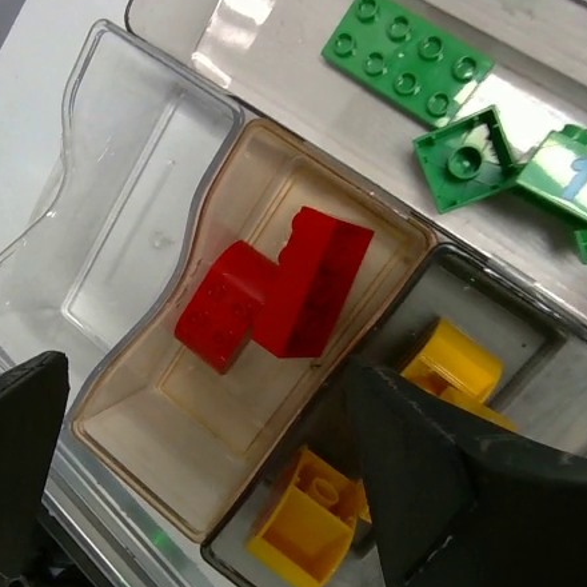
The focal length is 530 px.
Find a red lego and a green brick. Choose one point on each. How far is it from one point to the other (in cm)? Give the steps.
Red lego: at (320, 259), depth ≈ 21.9 cm
Green brick: at (391, 50), depth ≈ 21.8 cm
Offset across the image ≈ 9.3 cm
Depth offset = 21.9 − 21.8 = 0.1 cm
Straight-line distance = √(offset across the image² + depth offset²) = √(9.3² + 0.1²) = 9.3 cm
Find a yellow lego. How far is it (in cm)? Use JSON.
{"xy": [303, 532], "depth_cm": 21.0}
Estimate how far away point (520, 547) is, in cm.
6.2
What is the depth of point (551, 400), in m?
0.202
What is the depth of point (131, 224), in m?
0.287
